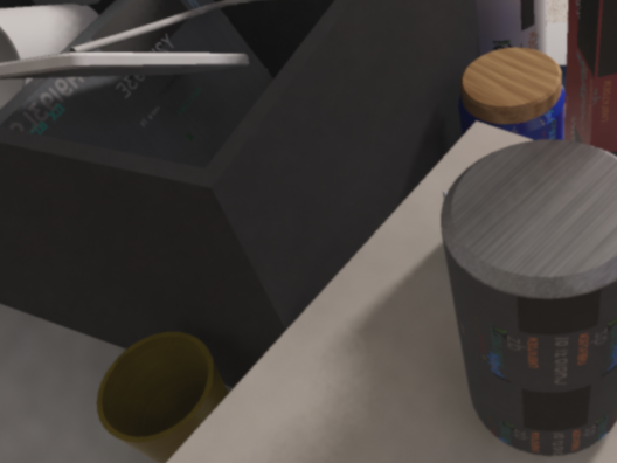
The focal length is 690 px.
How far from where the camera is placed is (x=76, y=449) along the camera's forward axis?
481 millimetres

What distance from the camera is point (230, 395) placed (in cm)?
33.9

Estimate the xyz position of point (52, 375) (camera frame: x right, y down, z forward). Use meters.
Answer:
(-0.193, 0.109, 0.531)

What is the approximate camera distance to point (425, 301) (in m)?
0.34

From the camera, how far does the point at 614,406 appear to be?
0.26m

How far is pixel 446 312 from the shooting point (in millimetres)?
337

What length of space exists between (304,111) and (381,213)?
0.404 feet

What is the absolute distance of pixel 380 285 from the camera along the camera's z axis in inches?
14.14

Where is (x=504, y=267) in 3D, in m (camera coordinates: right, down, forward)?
(0.058, 0.010, 0.198)

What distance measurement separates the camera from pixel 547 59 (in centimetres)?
46.0

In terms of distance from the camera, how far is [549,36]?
2.114 ft

